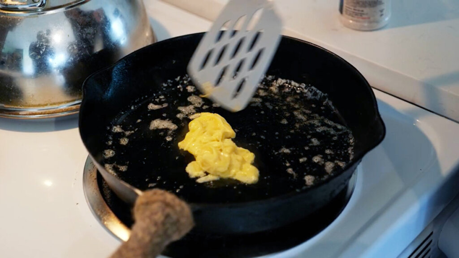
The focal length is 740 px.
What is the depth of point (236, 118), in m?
0.717
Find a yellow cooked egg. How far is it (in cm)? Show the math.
Location: (217, 151)
Edges: (188, 124), (253, 183)
Apparent size = √((253 - 188)² + (183 - 124)²) = 88 px
Actual size ≈ 7.7 cm
Depth = focal length × actual size / apparent size = 740 × 7.7 / 88 = 64.8 cm
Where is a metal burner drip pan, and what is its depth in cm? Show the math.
Location: (210, 243)
Edges: (92, 212), (325, 226)
Apparent size = √((325 - 92)² + (226 - 212)²) = 233 px
Actual size ≈ 18.6 cm
Depth = focal length × actual size / apparent size = 740 × 18.6 / 233 = 59.1 cm
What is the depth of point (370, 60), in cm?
74.0
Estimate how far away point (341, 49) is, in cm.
76.1
